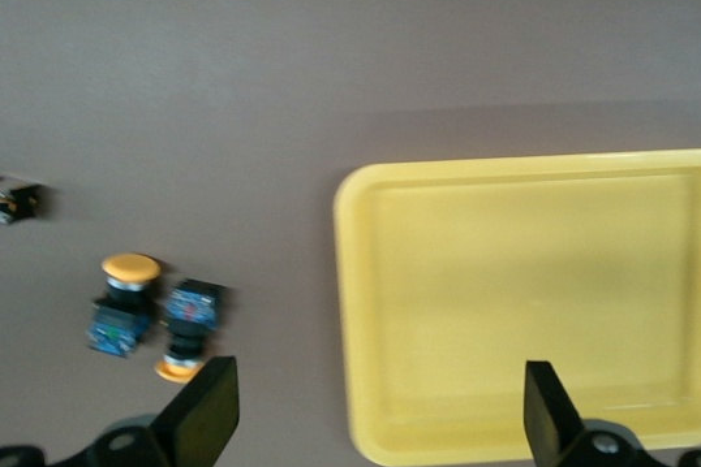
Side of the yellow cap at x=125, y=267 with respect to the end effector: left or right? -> Left.
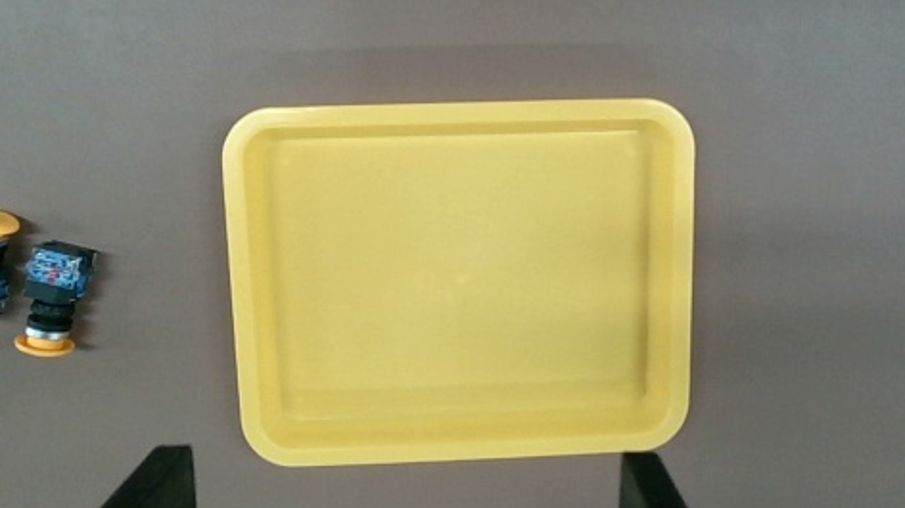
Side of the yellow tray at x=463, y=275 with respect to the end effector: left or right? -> Right.
